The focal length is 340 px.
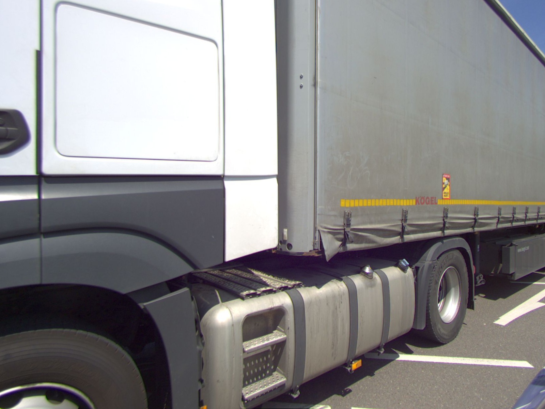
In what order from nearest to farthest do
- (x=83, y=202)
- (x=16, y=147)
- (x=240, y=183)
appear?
(x=16, y=147) → (x=83, y=202) → (x=240, y=183)

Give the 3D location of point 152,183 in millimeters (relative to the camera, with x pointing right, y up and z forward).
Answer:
(-545, 92, 1554)

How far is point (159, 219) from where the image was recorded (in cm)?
154

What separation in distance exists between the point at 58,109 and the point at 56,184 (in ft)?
0.92

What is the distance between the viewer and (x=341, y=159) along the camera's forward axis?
2256mm

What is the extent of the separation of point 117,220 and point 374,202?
183 centimetres

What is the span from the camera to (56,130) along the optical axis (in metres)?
1.34

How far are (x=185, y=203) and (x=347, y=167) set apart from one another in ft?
4.09

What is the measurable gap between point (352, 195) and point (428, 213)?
44.1 inches

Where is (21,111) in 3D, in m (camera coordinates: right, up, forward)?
(-0.91, 0.32, 1.26)

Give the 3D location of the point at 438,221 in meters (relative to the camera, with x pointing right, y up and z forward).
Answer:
(1.63, -0.16, 3.25)

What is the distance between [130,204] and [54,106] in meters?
0.45

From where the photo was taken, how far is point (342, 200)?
7.84ft

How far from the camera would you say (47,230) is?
1309 mm

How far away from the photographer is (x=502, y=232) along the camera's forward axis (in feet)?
21.0

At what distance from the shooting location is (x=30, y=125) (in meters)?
1.28

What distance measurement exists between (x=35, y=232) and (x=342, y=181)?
66.9 inches

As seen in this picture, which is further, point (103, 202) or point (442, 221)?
point (442, 221)

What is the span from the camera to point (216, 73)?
1600mm

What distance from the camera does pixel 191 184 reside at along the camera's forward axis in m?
1.64

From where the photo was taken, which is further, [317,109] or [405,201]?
[405,201]

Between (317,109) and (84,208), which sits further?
(317,109)

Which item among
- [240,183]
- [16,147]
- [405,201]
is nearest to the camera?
[16,147]
